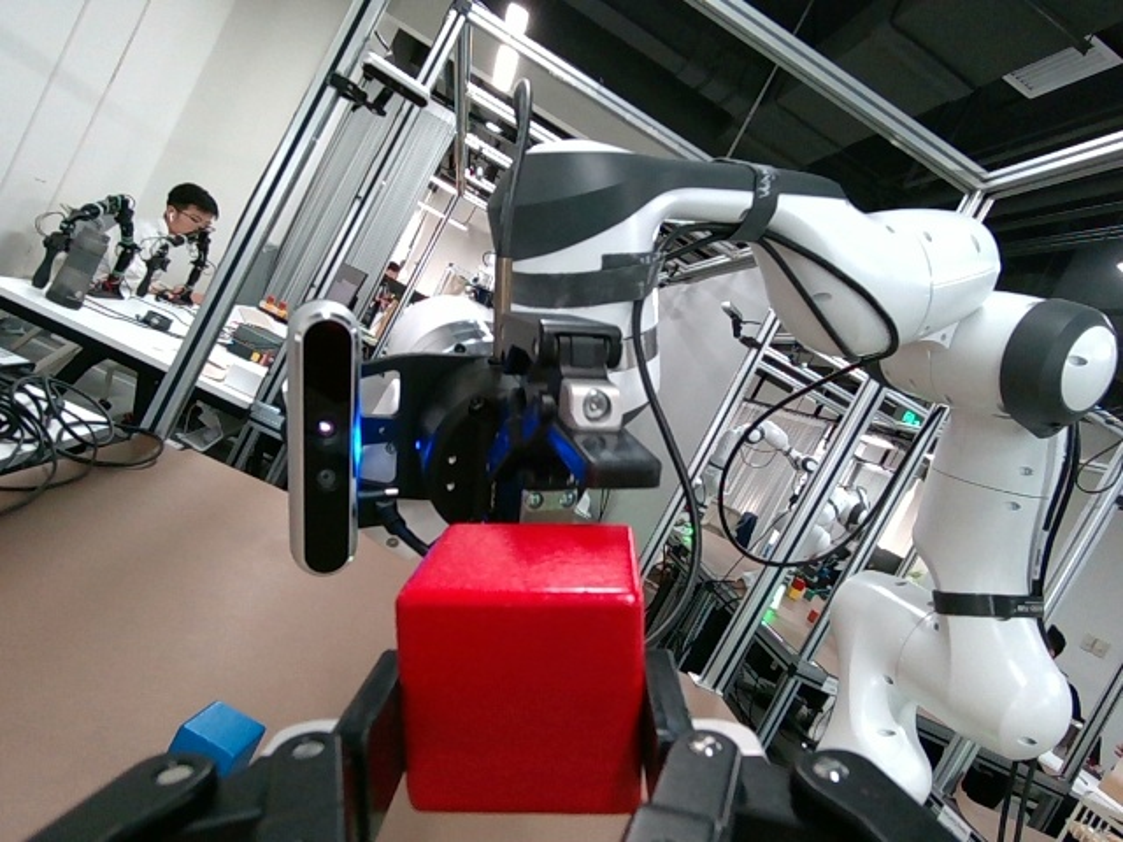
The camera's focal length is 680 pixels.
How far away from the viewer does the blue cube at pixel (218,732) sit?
It's about 52.0 cm away.

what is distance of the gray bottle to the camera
Looks like 165.0 cm.

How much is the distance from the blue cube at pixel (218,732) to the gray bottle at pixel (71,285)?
It's about 158.6 cm.

